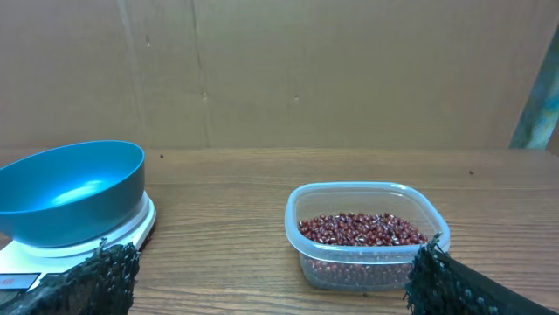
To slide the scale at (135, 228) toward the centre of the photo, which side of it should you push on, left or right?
left
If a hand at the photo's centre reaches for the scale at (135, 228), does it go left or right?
left
